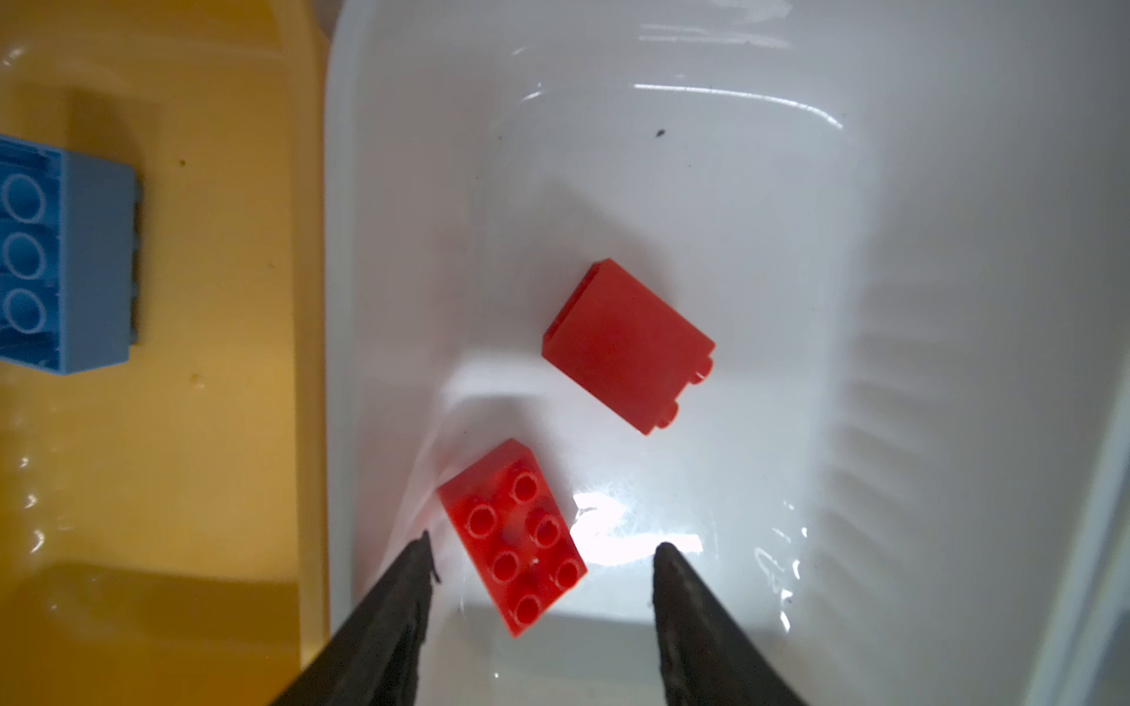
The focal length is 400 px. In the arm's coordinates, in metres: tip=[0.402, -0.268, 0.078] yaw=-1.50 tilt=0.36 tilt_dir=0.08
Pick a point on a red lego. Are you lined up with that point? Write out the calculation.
Red lego: pixel (618, 339)
Going straight down, the gripper lands at: (539, 488)
Gap right in the picture ~ 0.022 m
Gap up in the picture ~ 0.049 m
Picture right, in the arm's axes = (cos(yaw), sin(yaw)) = (cos(-1.50), sin(-1.50)) = (0.071, -0.997)
Picture up, in the arm's axes = (-sin(yaw), cos(yaw)) = (0.997, 0.071)
Move = gap right * picture right + gap up * picture up = 0.022 * (0.071, -0.997) + 0.049 * (0.997, 0.071) = (0.050, -0.018) m
Goal = tip + move = (0.402, -0.268) + (0.050, -0.018) = (0.452, -0.286) m
Distance to move = sqrt(0.050**2 + (-0.018)**2) = 0.053 m
Lined up (within 0.02 m)? 0.053 >= 0.02, so no
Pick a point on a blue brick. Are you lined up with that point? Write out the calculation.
Blue brick: pixel (76, 187)
Going straight down, the gripper lands at: (539, 488)
Gap right in the picture ~ -0.138 m
Gap up in the picture ~ 0.091 m
Picture right, in the arm's axes = (cos(yaw), sin(yaw)) = (cos(-1.50), sin(-1.50)) = (0.071, -0.997)
Picture up, in the arm's axes = (-sin(yaw), cos(yaw)) = (0.997, 0.071)
Move = gap right * picture right + gap up * picture up = -0.138 * (0.071, -0.997) + 0.091 * (0.997, 0.071) = (0.081, 0.144) m
Goal = tip + move = (0.402, -0.268) + (0.081, 0.144) = (0.483, -0.124) m
Distance to move = sqrt(0.081**2 + 0.144**2) = 0.165 m
Lined up (within 0.02 m)? 0.165 >= 0.02, so no
